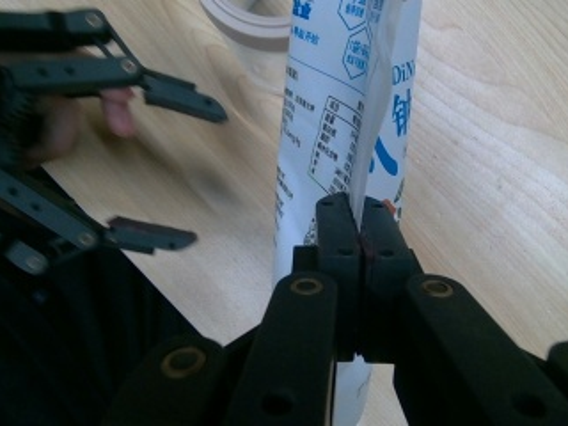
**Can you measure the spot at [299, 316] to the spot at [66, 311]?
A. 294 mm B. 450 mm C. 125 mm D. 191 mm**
A

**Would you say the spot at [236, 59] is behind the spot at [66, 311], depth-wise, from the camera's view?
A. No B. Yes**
A

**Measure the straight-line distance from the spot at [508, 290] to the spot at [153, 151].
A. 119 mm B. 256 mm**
B

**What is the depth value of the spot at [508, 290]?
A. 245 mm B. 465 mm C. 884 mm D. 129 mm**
A

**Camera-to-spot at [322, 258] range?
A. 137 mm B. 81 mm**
B

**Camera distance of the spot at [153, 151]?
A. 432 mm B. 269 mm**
B

